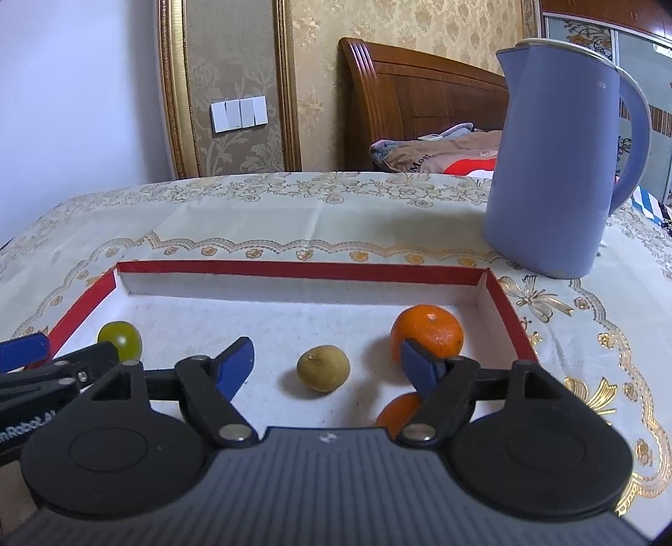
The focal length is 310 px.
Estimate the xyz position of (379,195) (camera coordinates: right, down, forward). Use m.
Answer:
(0.076, -0.101, 0.440)

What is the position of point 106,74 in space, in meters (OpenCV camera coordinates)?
(-0.631, -0.548, 0.599)

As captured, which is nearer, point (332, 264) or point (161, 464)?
point (161, 464)

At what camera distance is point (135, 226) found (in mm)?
399

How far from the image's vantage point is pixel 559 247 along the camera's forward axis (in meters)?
0.248

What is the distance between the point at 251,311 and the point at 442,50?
1689 millimetres

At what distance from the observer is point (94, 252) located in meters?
0.339

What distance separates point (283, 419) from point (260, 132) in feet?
3.019

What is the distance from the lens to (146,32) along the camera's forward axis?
1.989ft

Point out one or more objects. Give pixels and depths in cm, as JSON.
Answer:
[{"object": "yellow-brown fruit", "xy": [323, 368], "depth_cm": 16.5}, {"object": "patterned tablecloth", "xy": [293, 219], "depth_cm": 38.1}, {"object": "tall blue kettle", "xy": [558, 159], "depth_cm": 22.0}, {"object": "green fruit", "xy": [119, 339], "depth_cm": 17.4}, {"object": "orange", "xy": [426, 331], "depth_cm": 16.9}]

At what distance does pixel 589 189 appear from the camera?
214 mm

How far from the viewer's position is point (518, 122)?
0.810 ft

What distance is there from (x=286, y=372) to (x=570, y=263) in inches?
11.39

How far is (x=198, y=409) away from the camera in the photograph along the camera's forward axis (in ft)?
0.207

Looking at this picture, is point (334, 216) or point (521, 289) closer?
point (521, 289)

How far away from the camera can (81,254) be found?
336 mm

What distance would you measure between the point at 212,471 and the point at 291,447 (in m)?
0.016

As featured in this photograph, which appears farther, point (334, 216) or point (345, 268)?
point (334, 216)
